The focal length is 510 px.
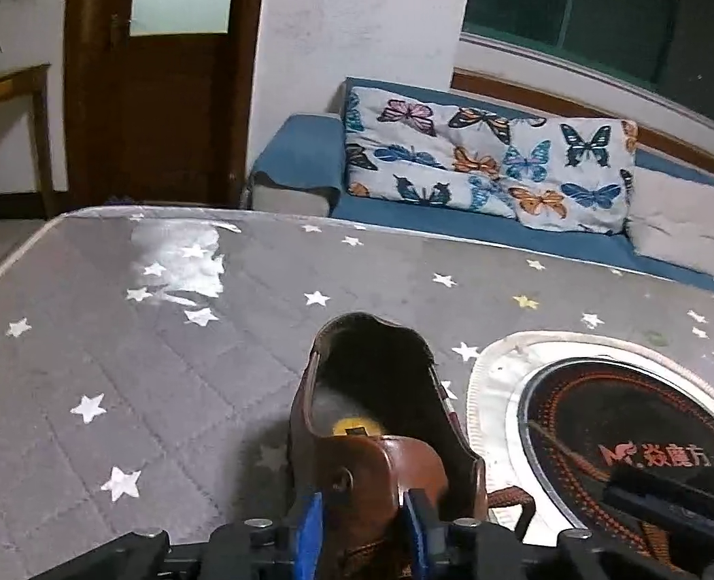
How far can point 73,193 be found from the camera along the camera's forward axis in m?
2.092

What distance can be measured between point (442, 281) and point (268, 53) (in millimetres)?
1715

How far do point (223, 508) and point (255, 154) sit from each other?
1975 mm

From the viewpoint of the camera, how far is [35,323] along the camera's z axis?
36.8cm

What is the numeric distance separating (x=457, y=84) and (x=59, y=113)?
1.771m

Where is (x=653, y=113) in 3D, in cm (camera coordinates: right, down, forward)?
(165.1, -107.6, 239.4)

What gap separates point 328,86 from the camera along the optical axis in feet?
6.374

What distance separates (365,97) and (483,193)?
55.6cm

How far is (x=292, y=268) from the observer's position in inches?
19.59

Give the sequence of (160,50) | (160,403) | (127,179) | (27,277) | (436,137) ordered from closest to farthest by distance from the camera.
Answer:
(160,403), (27,277), (436,137), (160,50), (127,179)

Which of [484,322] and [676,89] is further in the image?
[676,89]

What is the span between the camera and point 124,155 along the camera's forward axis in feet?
7.403

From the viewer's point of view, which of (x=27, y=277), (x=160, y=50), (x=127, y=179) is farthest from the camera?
(x=127, y=179)

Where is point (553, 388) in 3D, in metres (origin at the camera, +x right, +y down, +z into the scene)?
(0.164, 0.078, 0.392)

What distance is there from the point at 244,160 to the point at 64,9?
3.724 feet

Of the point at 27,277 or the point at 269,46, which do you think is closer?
the point at 27,277

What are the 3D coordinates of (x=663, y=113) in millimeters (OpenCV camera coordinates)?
(1725, -1096, 2391)

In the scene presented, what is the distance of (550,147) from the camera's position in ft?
5.895

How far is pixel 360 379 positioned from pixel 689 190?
2.184 metres

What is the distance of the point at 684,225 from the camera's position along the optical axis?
1838 mm

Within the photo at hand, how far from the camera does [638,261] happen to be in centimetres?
170.6

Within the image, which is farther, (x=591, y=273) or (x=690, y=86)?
(x=690, y=86)

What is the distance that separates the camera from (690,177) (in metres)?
1.872
